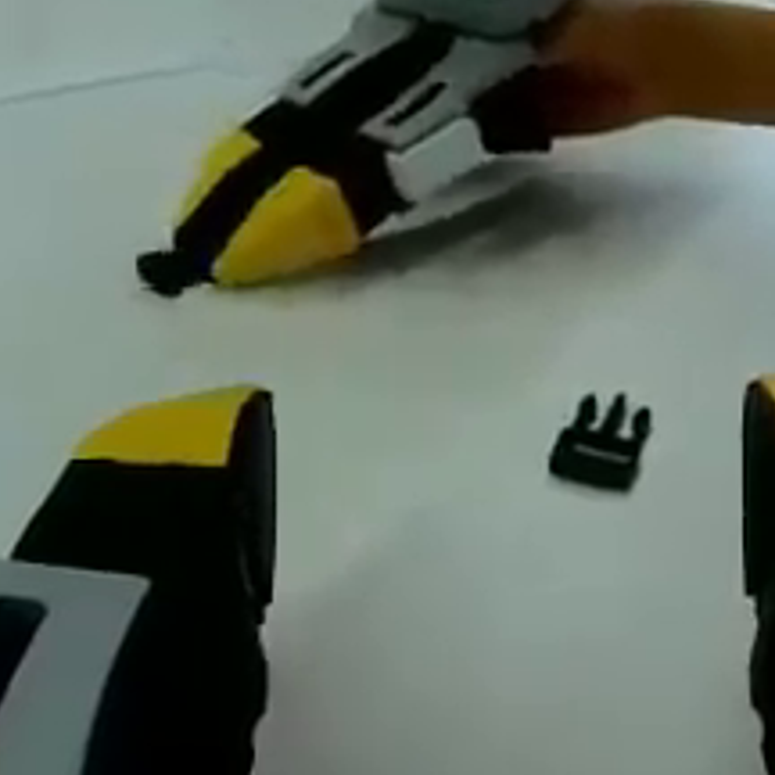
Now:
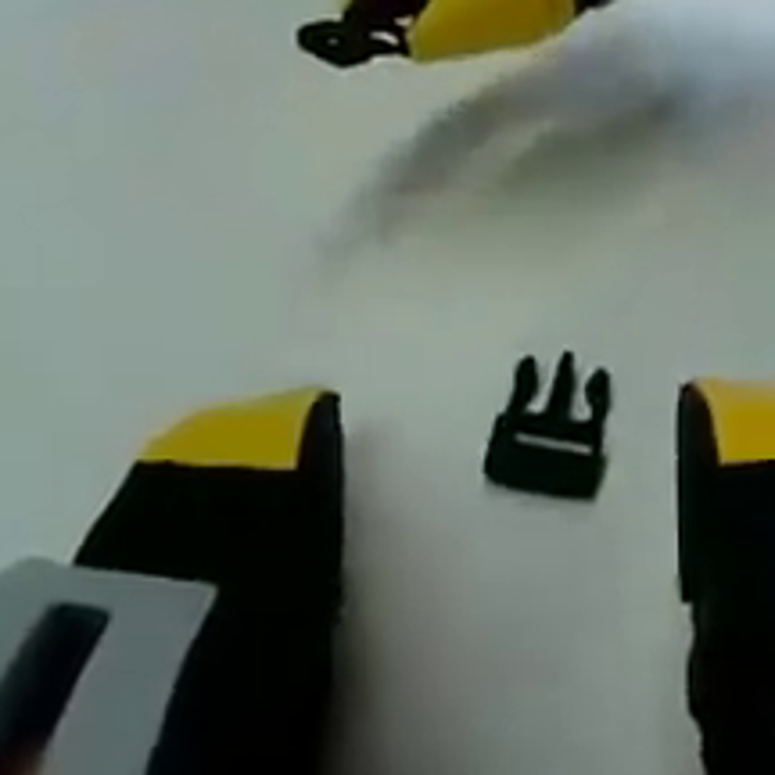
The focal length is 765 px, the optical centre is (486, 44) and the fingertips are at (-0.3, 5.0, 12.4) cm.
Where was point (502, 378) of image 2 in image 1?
[569, 408]
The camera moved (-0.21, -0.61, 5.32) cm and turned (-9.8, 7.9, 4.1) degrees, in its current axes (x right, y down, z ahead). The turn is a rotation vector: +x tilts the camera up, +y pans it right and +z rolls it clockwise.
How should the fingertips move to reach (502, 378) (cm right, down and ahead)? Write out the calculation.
Same point in image 1: (569, 408)
Lens distortion: too large to triangulate
Estimated depth ≈ 14.4 cm
Right of the camera ≈ 0.3 cm
Down from the camera ≈ 6.7 cm
From the fingertips = (right, down, depth) - fingertips = (0.3, 6.7, 14.4) - (-0.3, 5.0, 12.4) = (0.6, 1.7, 2.0) cm
Between the fingers? no
